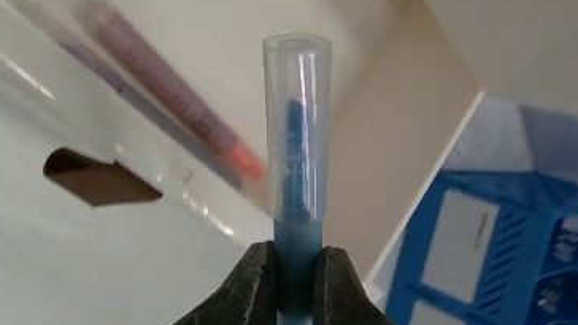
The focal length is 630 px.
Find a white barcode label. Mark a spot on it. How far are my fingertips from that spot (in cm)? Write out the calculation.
Where the fingertips would meet: pixel (300, 257), depth ≈ 14.9 cm
White barcode label: pixel (467, 219), depth ≈ 52.1 cm
Ahead = object depth - fingertip depth = 52.1 - 14.9 = 37.2 cm
Right of the fingertips ≈ 12.6 cm
Down from the fingertips ≈ 1.1 cm
Total distance = √(ahead² + right² + down²) = √(37.2² + 12.6² + 1.1²) = 39.3 cm
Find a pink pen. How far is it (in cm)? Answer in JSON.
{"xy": [107, 26], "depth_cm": 22.2}
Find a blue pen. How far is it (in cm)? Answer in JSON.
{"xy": [297, 61], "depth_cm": 12.1}
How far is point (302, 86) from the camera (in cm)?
12.4
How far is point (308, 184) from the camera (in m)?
0.131
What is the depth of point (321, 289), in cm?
11.1
